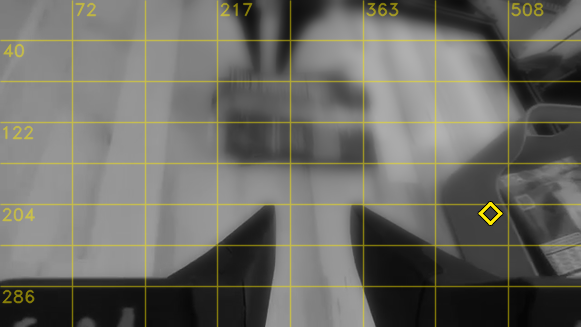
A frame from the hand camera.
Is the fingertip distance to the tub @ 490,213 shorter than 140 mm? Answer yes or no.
No.

